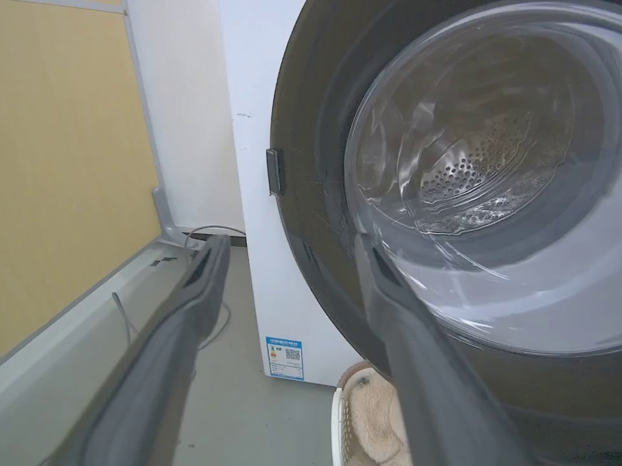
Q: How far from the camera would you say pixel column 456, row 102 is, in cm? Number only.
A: 38.9
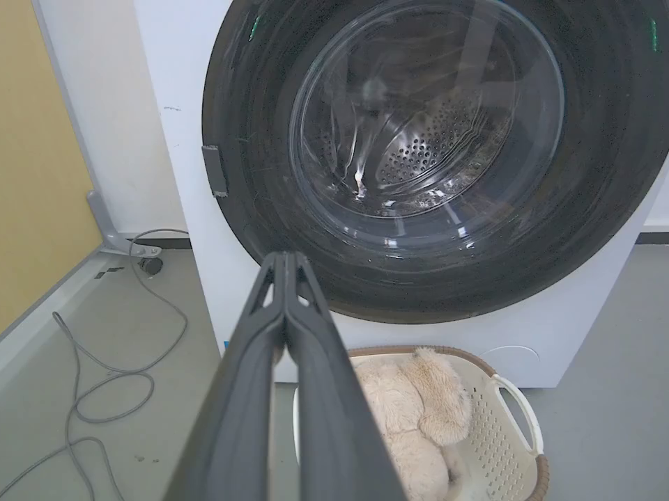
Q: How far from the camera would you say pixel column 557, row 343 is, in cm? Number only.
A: 60.1
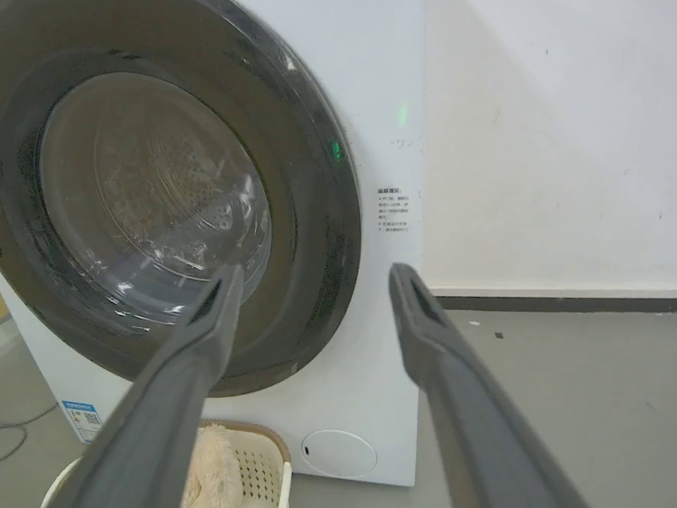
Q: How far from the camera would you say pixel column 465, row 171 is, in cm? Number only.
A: 86.2
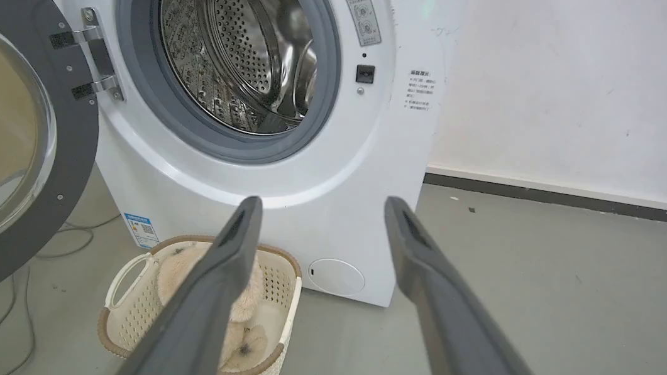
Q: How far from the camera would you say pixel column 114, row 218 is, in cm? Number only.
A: 87.0
